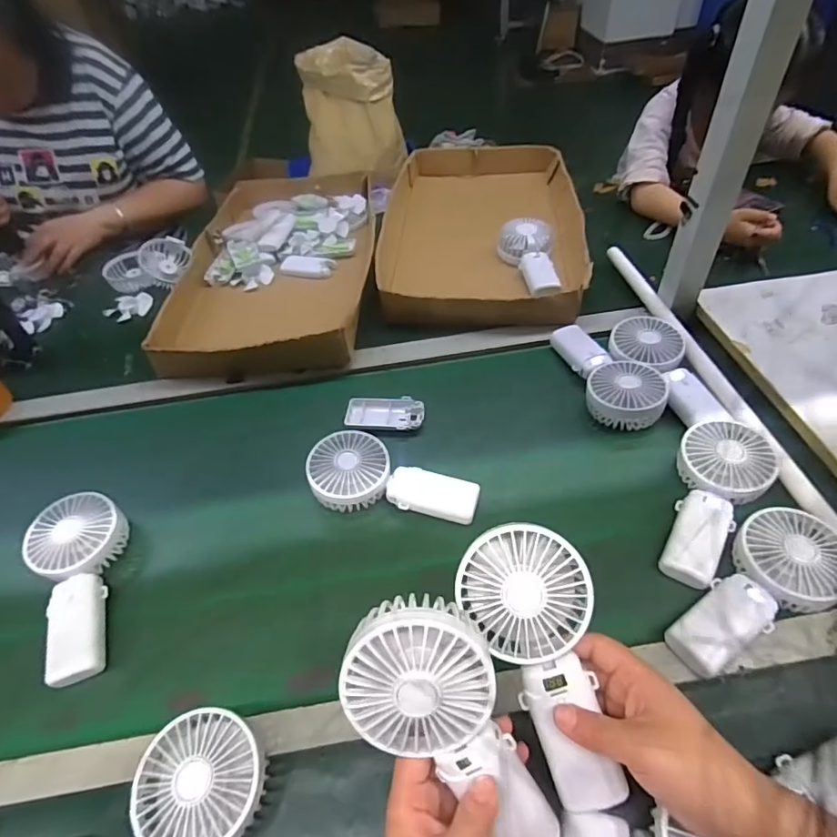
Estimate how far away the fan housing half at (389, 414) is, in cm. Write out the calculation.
Opposite edges: (345, 414), (424, 414)
True span ≈ 10.0 cm
Apparent span = 424 - 345 = 79 px
Focal length ≈ 510 px
Depth = focal length * true span / apparent span = 510 * 10.0 / 79 = 64.6 cm
